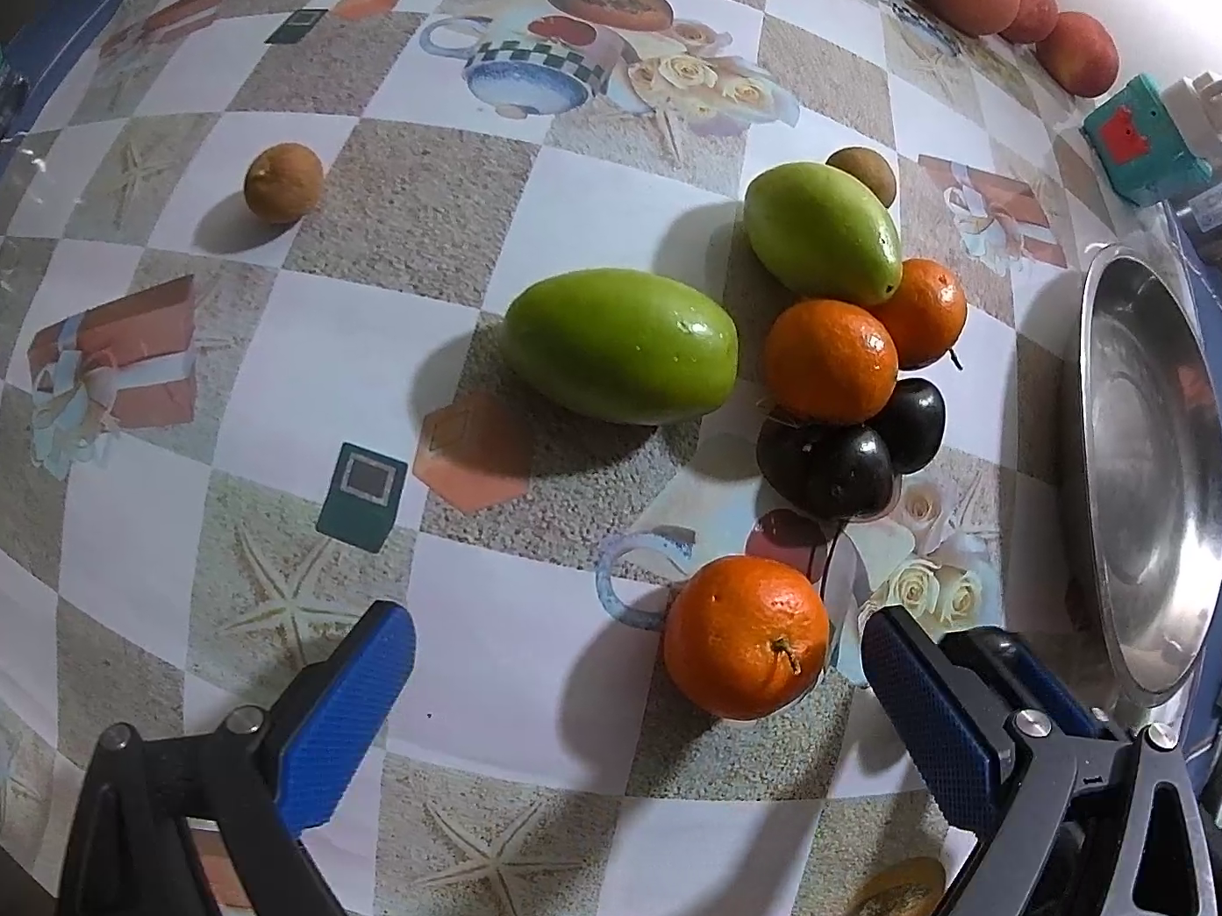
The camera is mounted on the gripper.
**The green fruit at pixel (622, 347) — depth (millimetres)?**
It's roughly 116 millimetres from the lens.

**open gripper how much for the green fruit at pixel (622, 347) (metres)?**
I'd put it at 0.036 metres.

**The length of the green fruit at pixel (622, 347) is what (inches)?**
Probably 2.2 inches.

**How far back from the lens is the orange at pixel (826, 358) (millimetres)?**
126 millimetres from the camera.

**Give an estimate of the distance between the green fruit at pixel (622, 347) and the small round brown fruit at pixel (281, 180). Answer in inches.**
Approximately 4.4 inches.

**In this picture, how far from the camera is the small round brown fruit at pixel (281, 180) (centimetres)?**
The small round brown fruit at pixel (281, 180) sits about 11.5 centimetres away.

